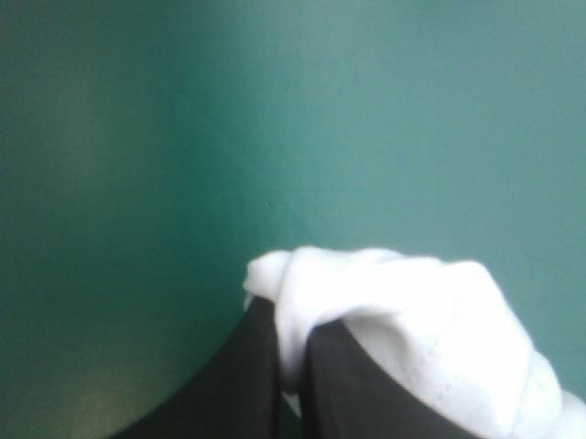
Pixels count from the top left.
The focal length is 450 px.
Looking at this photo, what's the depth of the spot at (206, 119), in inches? It's 7.8in away.
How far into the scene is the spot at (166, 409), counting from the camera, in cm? Depth: 6.5cm.
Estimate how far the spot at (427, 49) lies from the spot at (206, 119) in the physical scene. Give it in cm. Looks like 10.2cm.
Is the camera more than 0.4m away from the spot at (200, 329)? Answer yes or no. no
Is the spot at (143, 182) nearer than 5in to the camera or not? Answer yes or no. no
